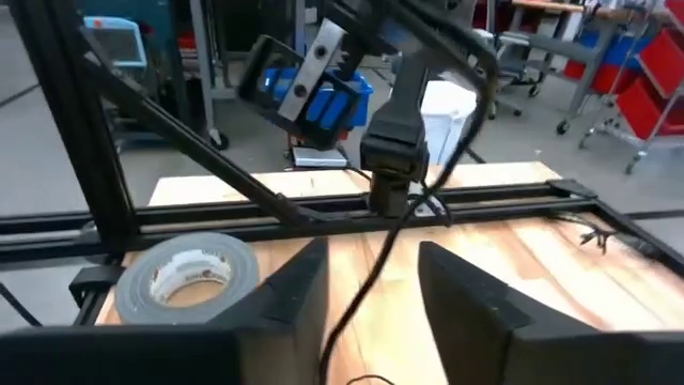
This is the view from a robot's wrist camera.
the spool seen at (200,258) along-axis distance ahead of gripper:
23.9 cm
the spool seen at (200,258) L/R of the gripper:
left
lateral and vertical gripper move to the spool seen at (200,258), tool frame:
17.1 cm left, 14.6 cm down
